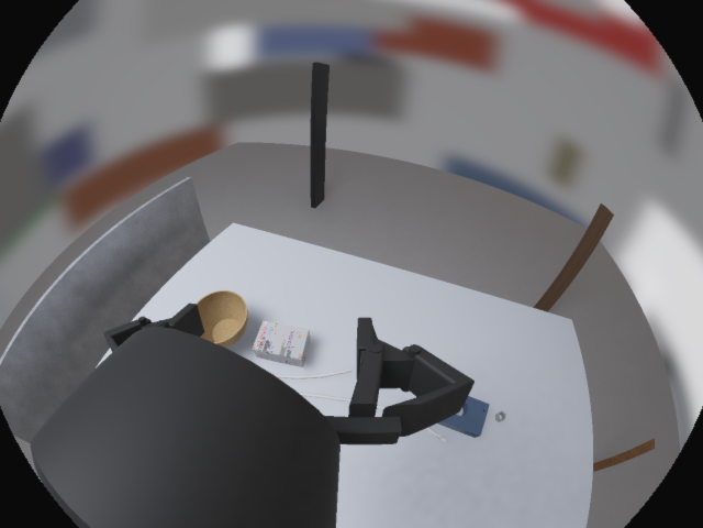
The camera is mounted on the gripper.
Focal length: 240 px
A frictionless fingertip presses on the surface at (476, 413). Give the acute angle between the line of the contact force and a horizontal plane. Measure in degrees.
90°

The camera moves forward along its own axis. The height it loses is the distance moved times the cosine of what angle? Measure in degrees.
48°

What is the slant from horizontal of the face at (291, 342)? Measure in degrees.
0°

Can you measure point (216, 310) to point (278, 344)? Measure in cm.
14.4 centimeters

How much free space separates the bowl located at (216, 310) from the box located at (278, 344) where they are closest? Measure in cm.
2.2 centimeters

